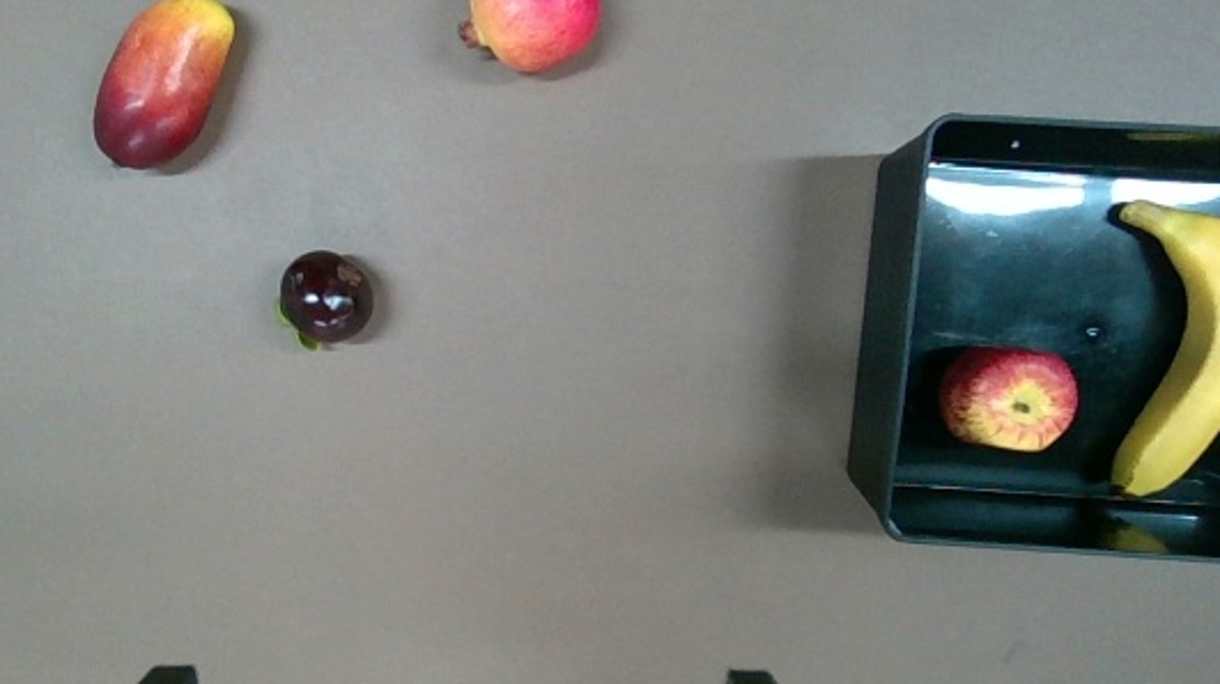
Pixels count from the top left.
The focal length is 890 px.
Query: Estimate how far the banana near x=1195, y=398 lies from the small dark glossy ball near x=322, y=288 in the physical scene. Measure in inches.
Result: Approximately 21.7 inches.
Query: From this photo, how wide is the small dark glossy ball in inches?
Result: Approximately 2.4 inches.
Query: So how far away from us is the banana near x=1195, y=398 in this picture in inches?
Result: Approximately 21.6 inches.
